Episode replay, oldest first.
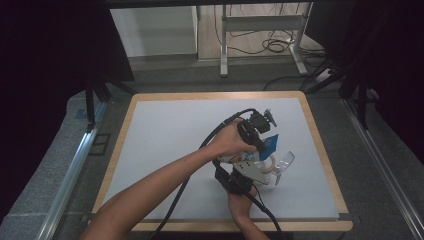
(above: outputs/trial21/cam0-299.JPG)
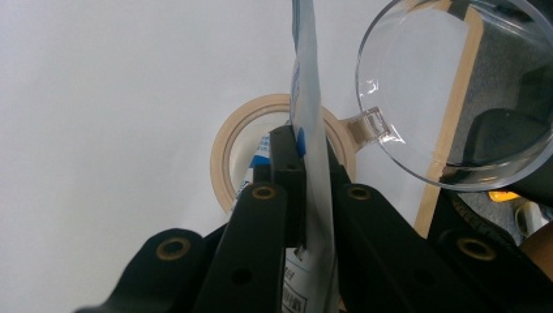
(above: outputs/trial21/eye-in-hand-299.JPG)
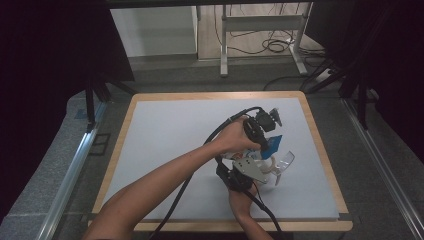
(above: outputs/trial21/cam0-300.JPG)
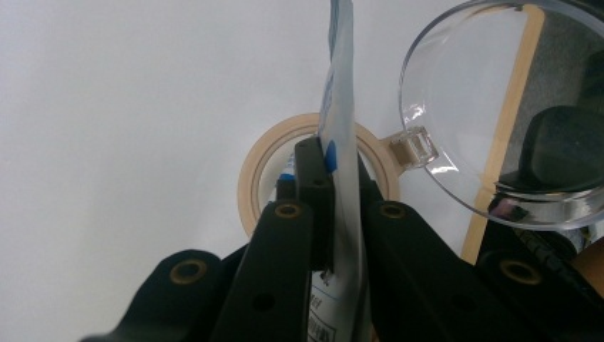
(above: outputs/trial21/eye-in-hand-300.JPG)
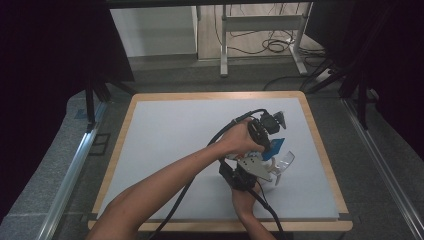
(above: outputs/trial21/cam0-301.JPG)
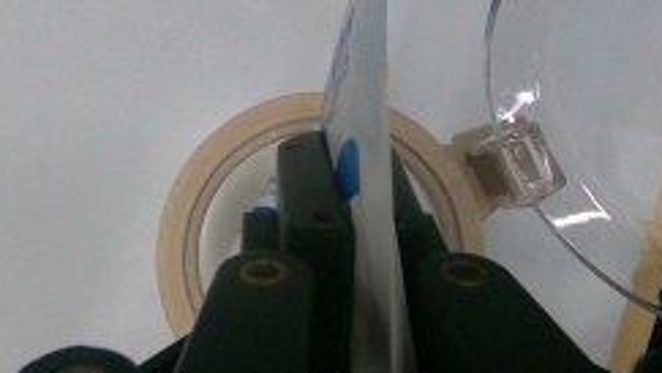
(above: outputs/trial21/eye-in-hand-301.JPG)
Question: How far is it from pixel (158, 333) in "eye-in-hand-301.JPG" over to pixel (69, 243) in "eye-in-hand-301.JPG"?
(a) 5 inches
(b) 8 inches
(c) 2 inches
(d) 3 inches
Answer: c

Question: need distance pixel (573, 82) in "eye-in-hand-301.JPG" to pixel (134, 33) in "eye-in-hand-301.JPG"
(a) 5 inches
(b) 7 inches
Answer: b

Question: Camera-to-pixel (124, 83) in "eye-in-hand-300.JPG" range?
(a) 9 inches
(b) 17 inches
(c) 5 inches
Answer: a

